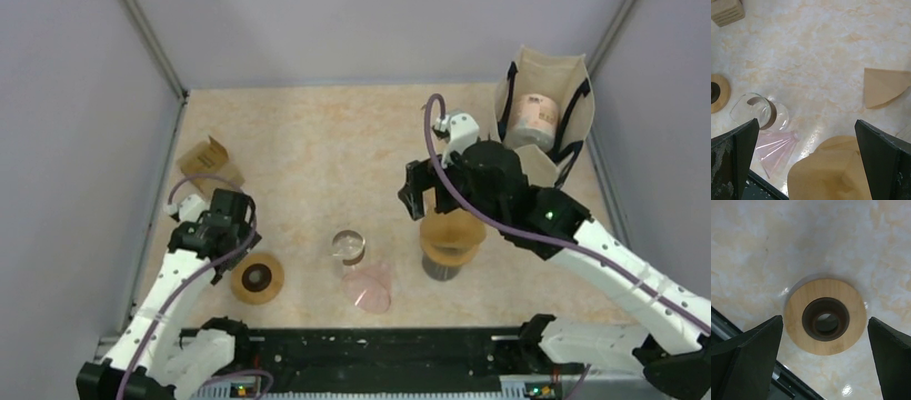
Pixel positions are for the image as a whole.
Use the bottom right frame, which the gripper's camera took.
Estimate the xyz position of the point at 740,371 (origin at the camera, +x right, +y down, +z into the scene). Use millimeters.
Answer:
(-34, 35, 81)

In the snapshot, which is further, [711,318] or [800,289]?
[711,318]

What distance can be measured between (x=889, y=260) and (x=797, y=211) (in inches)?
5.59

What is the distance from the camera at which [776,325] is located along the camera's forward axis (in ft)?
0.45

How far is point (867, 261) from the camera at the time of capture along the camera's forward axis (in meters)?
0.22

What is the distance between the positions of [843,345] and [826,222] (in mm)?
178

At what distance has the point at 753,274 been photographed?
0.23 meters

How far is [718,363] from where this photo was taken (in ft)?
0.21

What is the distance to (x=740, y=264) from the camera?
228mm

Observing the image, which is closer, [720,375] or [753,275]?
[720,375]

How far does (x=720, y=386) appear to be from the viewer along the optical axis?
0.07m

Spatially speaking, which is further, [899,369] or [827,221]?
[827,221]

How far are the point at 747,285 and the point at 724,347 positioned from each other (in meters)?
0.17

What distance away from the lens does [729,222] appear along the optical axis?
0.697 feet

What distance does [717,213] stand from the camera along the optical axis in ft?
0.69

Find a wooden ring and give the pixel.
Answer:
(825, 317)

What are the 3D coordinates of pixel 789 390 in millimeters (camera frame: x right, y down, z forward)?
(-37, 159, 286)
